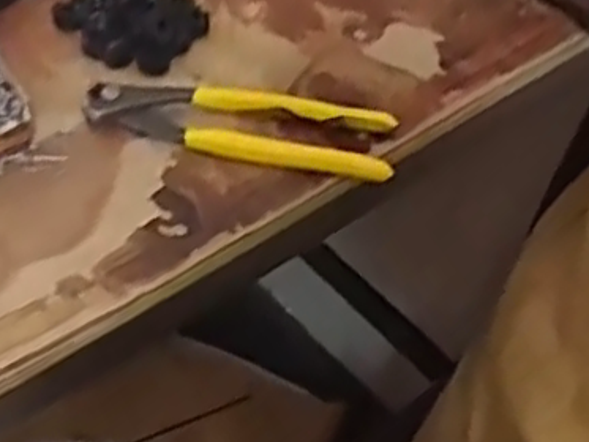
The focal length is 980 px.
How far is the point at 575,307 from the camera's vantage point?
65.9cm

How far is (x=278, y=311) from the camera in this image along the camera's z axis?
4.200 feet

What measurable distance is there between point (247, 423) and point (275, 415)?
0.114 feet

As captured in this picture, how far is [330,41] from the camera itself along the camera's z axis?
1.879 feet

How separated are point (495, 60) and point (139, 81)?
20.6cm

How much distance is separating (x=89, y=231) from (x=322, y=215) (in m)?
0.65

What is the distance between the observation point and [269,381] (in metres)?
1.16

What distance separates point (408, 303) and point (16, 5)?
2.149 ft

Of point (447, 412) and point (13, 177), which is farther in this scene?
point (447, 412)

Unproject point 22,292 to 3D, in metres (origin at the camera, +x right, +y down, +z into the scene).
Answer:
(-0.125, 0.033, 0.442)

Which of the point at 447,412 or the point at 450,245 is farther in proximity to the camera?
the point at 450,245

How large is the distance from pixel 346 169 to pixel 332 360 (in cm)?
78.1

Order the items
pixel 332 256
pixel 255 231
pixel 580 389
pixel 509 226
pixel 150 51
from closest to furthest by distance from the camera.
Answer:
pixel 255 231, pixel 150 51, pixel 580 389, pixel 509 226, pixel 332 256

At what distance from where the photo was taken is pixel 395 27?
590mm

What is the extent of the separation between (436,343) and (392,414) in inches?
6.40

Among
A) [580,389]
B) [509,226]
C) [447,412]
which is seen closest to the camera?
[580,389]

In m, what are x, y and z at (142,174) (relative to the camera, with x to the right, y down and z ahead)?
(-0.078, -0.024, 0.501)

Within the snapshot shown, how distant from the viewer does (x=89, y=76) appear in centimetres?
53.9

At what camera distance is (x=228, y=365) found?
3.789ft

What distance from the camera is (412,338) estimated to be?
1.11 meters

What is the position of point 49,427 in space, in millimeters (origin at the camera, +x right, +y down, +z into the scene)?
(-286, 242, 1122)

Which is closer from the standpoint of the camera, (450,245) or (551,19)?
(551,19)

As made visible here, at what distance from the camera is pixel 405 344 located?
1.11 m
